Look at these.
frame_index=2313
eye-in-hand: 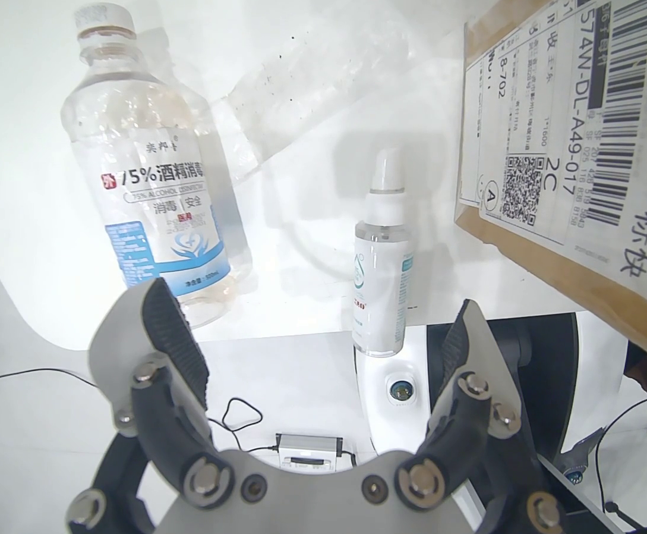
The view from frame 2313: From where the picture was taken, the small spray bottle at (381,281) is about 18 centimeters away.
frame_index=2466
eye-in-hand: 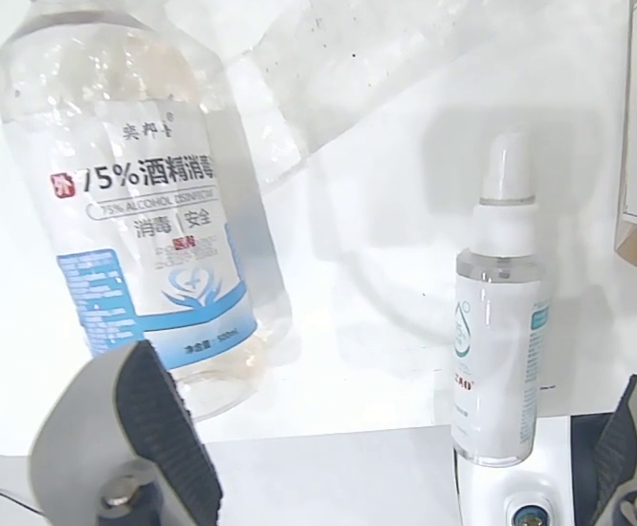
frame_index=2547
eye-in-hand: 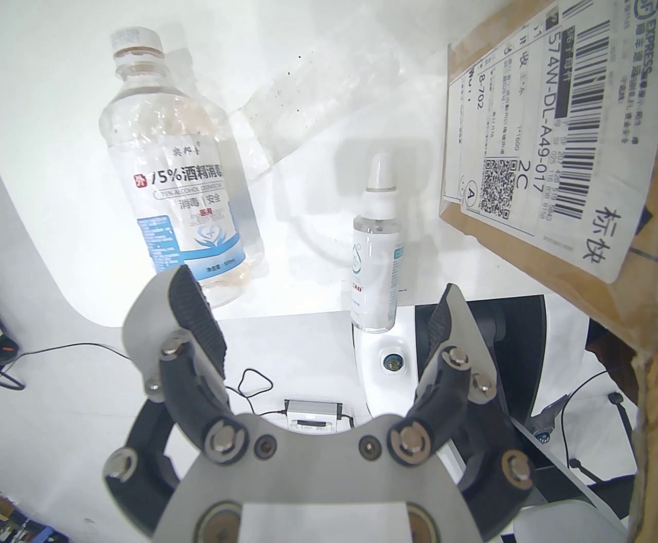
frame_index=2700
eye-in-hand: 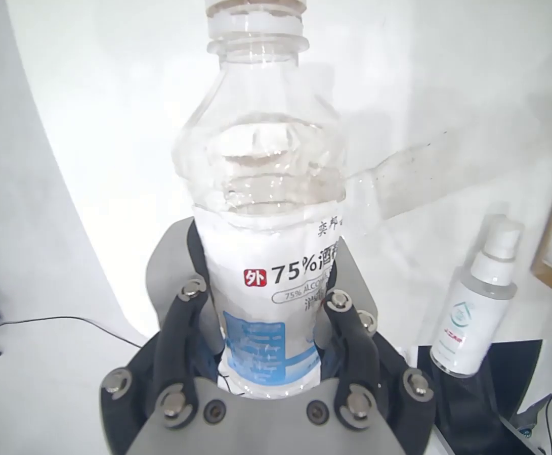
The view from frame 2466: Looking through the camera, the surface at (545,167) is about 19 centimeters away.
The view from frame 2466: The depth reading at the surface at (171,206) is 17 centimeters.
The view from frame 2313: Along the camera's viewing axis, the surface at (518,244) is 12 centimeters out.
